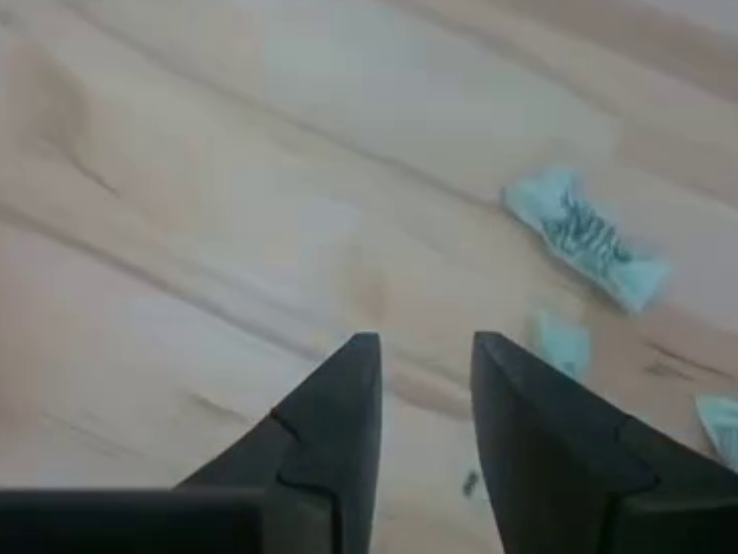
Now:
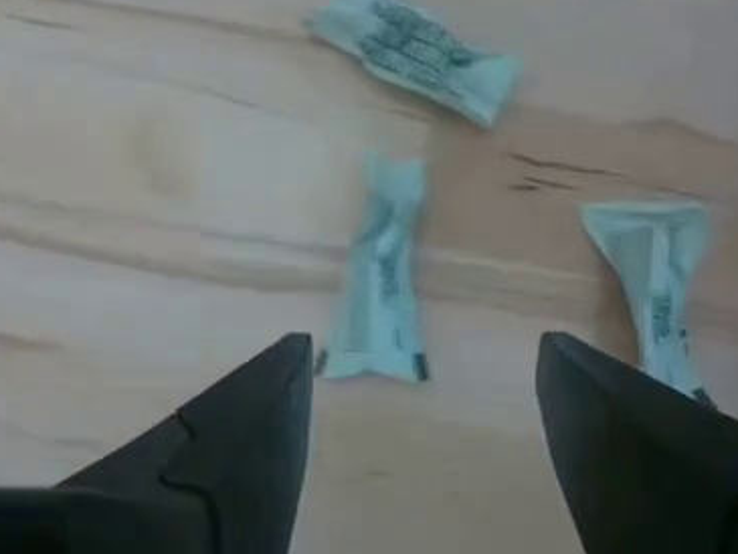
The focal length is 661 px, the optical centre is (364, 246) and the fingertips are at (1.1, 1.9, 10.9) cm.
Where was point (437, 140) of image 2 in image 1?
[592, 317]
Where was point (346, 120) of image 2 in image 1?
[522, 283]
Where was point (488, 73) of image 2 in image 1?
[642, 272]
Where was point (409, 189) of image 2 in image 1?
[566, 351]
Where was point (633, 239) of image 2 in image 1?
out of view
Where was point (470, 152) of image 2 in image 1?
[617, 332]
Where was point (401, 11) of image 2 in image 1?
[581, 206]
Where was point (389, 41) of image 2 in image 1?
[567, 228]
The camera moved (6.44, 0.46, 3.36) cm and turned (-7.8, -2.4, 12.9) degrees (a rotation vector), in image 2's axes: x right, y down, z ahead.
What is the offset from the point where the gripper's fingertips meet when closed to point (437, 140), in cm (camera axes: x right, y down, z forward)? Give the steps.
Same point in image 1: (592, 317)
Lens distortion: small
With the camera's turn undone = (592, 317) rotated by (7.8, 2.4, -12.9) degrees = (623, 171)
Disparity in x = 623 - 437 = 186 px
Pixels from centre = 623 - 364 = 259 px
Depth = (focal length · move right - pixels from centre · move ahead) / disparity = (661 · 6.44 - 259 · 3.36) / 186 = (4256.84 - 870.24) / 186 = 3386.6 / 186 = 18.2 cm
Right of the camera = (x - centre x) · depth / focal length = (437 - 364) · 18.2 / 661 = 2.0 cm
Down from the camera = (y - centre y) · depth / focal length = (140 - 246) · 18.2 / 661 = -2.9 cm
Offset = (right, down, depth) - fingertips = (2.0, -2.9, 18.2) - (1.1, 1.9, 10.9) = (0.9, -4.8, 7.3) cm
Is that point where the fingertips would close? no
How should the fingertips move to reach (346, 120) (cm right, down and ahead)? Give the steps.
Same point in image 1: (522, 283)
Lens distortion: small
With the camera's turn undone = (522, 283) rotated by (7.8, 2.4, -12.9) degrees = (546, 153)
Disparity in x = 546 - 346 = 200 px
Pixels from centre = 546 - 364 = 182 px
Depth = (focal length · move right - pixels from centre · move ahead) / disparity = (661 · 6.44 - 182 · 3.36) / 200 = (4256.84 - 611.52) / 200 = 3645.32 / 200 = 18.2 cm
Right of the camera = (x - centre x) · depth / focal length = (346 - 364) · 18.2 / 661 = -0.5 cm
Down from the camera = (y - centre y) · depth / focal length = (120 - 246) · 18.2 / 661 = -3.5 cm
Offset = (right, down, depth) - fingertips = (-0.5, -3.5, 18.2) - (1.1, 1.9, 10.9) = (-1.6, -5.4, 7.3) cm
Is that point where the fingertips would close? no
